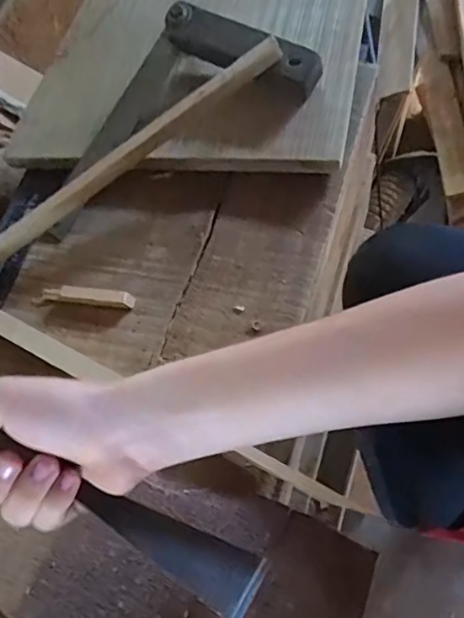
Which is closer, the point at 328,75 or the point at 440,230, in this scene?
the point at 440,230

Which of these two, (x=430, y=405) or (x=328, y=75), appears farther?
(x=328, y=75)

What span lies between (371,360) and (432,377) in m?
0.032

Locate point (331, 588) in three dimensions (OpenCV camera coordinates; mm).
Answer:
(62, 175, 331)

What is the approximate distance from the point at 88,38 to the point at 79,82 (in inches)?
2.39

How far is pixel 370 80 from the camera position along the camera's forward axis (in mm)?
508

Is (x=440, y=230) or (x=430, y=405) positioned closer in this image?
(x=430, y=405)

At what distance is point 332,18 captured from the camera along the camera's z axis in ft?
1.717

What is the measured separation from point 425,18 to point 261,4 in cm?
56.9

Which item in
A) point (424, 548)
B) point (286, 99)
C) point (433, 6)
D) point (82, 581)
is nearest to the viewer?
point (82, 581)

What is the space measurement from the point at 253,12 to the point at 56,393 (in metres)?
0.451

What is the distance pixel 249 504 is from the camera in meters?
0.352

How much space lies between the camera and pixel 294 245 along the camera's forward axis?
440 millimetres

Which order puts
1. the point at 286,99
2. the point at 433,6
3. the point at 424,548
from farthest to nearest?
the point at 433,6 → the point at 424,548 → the point at 286,99

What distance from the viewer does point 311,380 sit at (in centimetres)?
28.0

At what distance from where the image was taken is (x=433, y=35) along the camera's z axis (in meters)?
0.956

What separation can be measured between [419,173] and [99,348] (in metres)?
0.867

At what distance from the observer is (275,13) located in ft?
1.779

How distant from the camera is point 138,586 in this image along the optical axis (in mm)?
344

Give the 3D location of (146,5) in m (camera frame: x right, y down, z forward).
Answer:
(-0.089, -0.319, 0.588)

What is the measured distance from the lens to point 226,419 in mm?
284

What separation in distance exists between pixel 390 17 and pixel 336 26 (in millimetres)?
618

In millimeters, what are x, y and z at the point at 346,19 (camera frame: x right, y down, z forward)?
(109, -275, 525)
